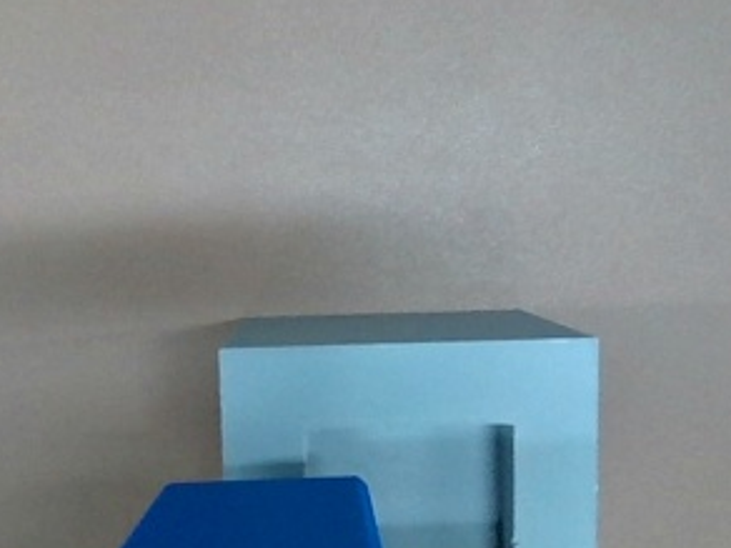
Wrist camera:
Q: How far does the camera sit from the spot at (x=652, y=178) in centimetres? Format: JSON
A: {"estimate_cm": 31.2}
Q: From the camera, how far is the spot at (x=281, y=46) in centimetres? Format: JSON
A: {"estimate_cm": 30.2}
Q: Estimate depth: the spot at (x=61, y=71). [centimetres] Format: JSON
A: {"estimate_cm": 29.8}
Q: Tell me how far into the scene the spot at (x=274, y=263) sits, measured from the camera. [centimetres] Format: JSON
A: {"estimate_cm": 30.5}
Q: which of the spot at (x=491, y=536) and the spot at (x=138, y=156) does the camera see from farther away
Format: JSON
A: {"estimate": "spot at (x=138, y=156)"}
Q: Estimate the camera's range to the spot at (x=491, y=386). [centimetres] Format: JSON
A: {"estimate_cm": 23.2}
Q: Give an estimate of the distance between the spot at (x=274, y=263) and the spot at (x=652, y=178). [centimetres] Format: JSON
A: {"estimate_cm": 12.2}
